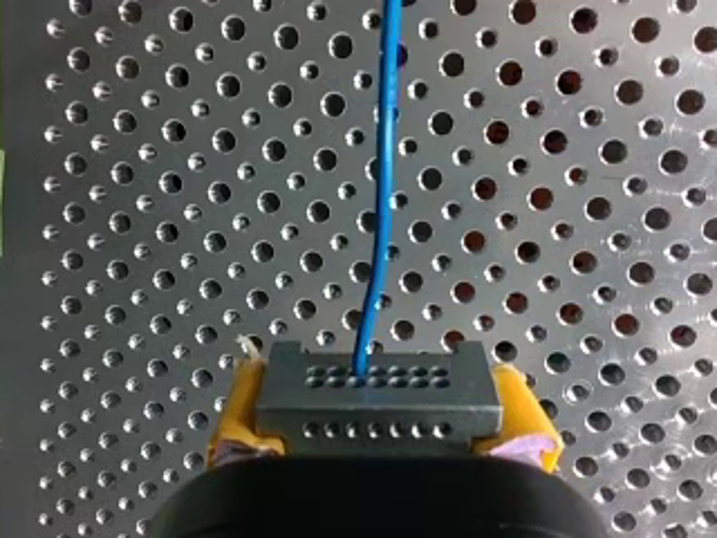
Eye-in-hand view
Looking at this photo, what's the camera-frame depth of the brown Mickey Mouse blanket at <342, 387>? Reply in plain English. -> I can't answer that: there isn't a brown Mickey Mouse blanket in the photo.
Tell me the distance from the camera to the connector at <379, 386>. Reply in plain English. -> Looking through the camera, the connector at <379, 386> is about 0.117 metres away.
